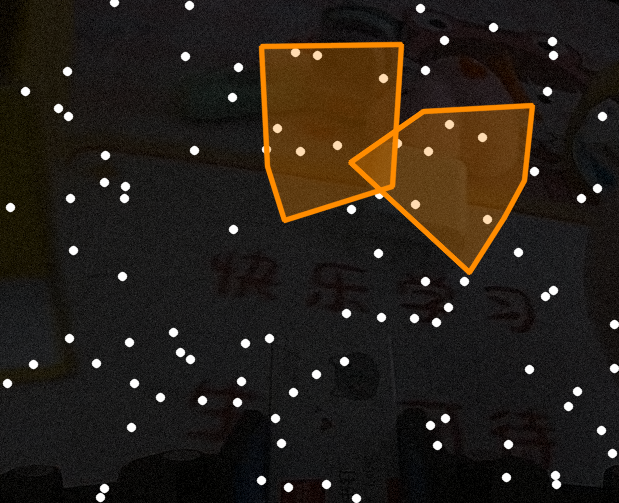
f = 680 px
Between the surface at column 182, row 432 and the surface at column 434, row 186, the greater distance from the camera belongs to the surface at column 434, row 186.
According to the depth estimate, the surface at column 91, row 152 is thirty-one centimetres from the camera.
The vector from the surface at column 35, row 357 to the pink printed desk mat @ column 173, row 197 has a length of eleven centimetres.
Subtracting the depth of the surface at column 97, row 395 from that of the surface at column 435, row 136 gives nine centimetres.
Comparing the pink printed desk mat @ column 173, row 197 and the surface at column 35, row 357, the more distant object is the pink printed desk mat @ column 173, row 197.
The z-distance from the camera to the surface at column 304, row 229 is thirty centimetres.
